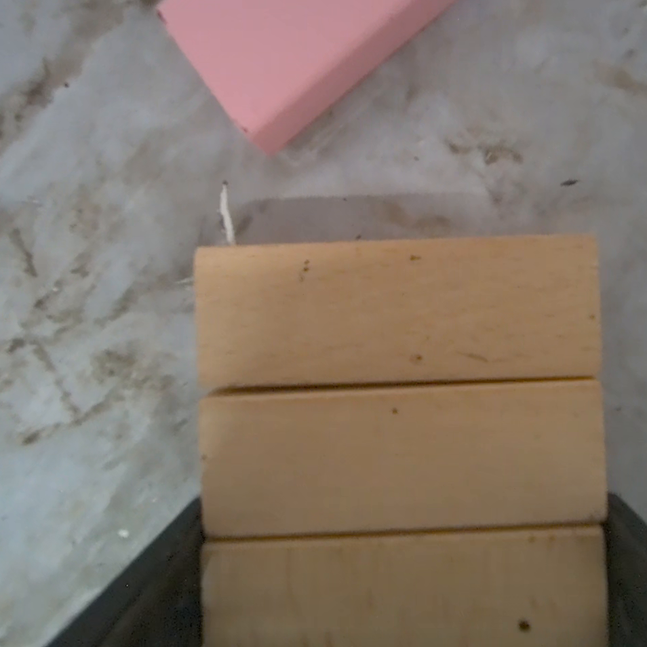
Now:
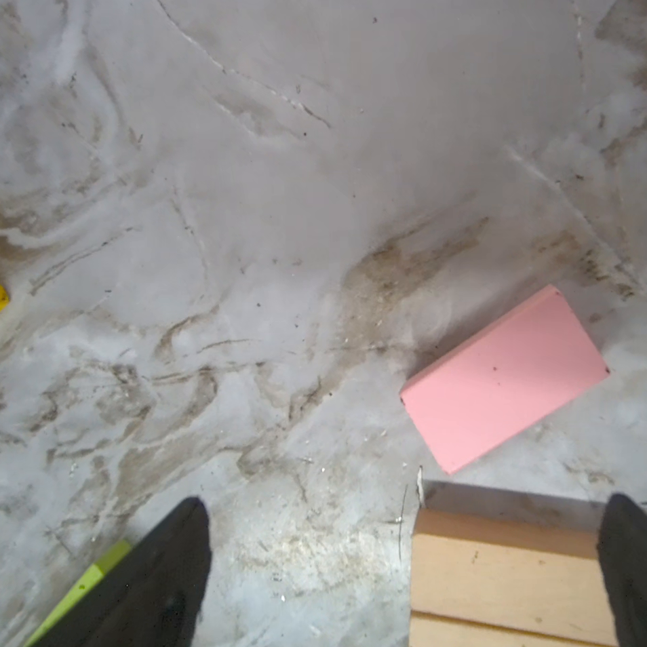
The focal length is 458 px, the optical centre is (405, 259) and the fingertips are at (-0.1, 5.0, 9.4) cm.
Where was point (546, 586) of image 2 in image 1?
[425, 298]
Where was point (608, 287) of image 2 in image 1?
out of view
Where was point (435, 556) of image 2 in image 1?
[235, 281]
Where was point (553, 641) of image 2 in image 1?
[441, 388]
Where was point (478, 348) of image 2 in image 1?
out of view
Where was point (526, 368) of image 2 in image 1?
out of view
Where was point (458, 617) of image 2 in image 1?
[283, 382]
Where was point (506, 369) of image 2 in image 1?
out of view
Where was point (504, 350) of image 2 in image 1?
out of view
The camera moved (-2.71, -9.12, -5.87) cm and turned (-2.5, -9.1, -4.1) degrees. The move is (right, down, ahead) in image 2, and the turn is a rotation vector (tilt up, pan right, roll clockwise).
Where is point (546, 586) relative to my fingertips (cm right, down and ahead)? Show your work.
In image 1: (425, 298)
Lens distortion: small
With the camera's turn undone = (425, 298) rotated by (2.5, 9.1, 4.1) degrees = (497, 282)
Parallax in y = 282 - 586 = -304 px
Pixels from centre = 282 - 259 = 23 px
Depth = (focal length * move down - pixels from centre * move ahead) / parallax = (458 * (-9.12) - 23 * (-5.87)) / (-304) = (-4176.96 - (-135.01)) / (-304) = -4041.95 / (-304) = 13.3 cm
Right of the camera: about 4.1 cm
Down from the camera: about 8.9 cm
From the fingertips = (right, down, depth) - fingertips = (4.1, 8.9, 13.3) - (-0.1, 5.0, 9.4) = (4.2, 3.9, 3.9) cm
Is that point where the fingertips would close? no
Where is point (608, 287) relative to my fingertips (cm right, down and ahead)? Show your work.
In image 1: out of view, so can't triangulate
Depth by eye: about 15.0 cm
Right of the camera = (x - centre x) * depth / focal length = (608 - 405) * 15.0 / 458 = 6.6 cm
Down from the camera = (y - centre y) * depth / focal length = (287 - 259) * 15.0 / 458 = 0.9 cm
From the fingertips = (right, down, depth) - fingertips = (6.6, 0.9, 15.0) - (-0.1, 5.0, 9.4) = (6.7, -4.1, 5.6) cm
Is that point where the fingertips would close? no
